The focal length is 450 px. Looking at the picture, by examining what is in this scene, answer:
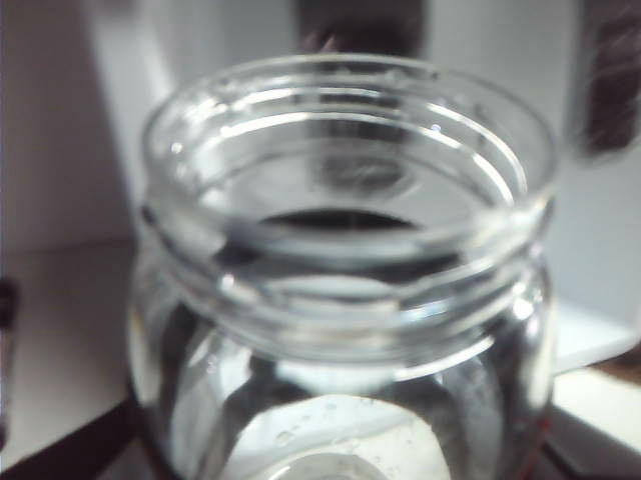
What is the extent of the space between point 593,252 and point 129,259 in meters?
0.359

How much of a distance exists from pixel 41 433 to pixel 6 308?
142 millimetres

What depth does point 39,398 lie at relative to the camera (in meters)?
0.276

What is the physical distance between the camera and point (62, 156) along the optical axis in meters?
0.369

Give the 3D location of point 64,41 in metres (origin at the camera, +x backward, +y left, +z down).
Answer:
(-0.328, 0.191, -0.144)

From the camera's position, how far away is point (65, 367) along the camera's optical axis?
29.9 centimetres

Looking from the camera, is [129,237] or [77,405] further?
[129,237]

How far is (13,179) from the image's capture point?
1.209 ft

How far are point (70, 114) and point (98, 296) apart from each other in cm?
14.4

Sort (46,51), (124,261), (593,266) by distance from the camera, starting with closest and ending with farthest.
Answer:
(593,266) → (46,51) → (124,261)

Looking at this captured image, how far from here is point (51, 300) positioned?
36.1cm

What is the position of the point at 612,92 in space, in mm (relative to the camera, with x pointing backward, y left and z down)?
(-168, -104, -55)

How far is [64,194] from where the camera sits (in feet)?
1.265

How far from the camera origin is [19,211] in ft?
1.256

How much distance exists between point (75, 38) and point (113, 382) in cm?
24.4

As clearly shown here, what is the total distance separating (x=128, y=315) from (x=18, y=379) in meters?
0.077

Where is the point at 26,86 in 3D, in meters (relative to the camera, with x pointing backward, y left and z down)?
(-0.336, 0.223, -0.115)

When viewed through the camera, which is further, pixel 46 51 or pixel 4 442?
pixel 46 51

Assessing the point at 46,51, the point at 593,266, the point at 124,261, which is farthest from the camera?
the point at 124,261

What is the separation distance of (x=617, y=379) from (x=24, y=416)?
34.4cm

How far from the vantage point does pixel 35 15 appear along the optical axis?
0.315 metres

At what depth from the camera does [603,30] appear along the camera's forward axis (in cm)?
15.9

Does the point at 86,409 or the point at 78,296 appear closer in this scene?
the point at 86,409
